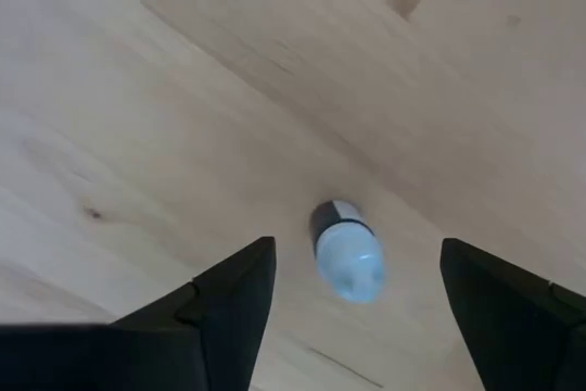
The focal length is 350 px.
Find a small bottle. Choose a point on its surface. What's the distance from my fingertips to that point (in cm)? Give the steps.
Where the fingertips would meet: at (364, 254), depth: about 10.9 cm
Small bottle: at (348, 251), depth: about 9.0 cm
Forward = object depth - fingertip depth = 9.0 - 10.9 = -1.9 cm
Right of the fingertips: about -0.6 cm
Down from the fingertips: about -0.4 cm
Total distance = sqrt(forward^2 + right^2 + down^2) = sqrt((-1.9)^2 + (-0.6)^2 + (-0.4)^2) = 2.0 cm
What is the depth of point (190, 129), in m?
0.11
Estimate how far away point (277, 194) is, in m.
0.12
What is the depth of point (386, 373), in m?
0.14
